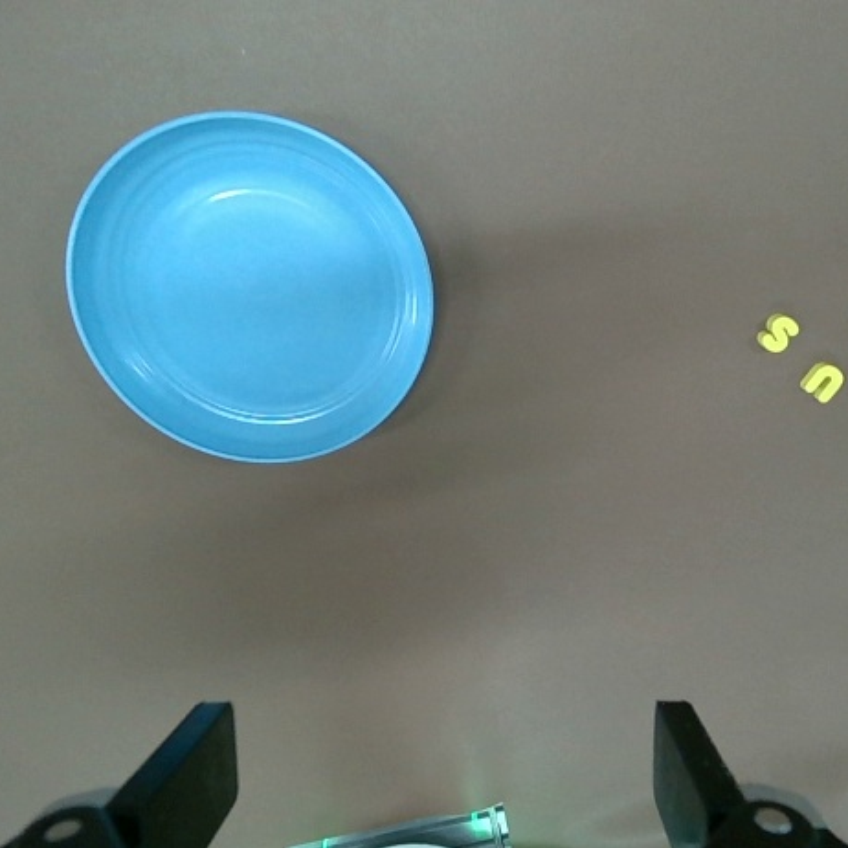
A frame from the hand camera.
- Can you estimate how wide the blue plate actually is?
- About 7.7 inches
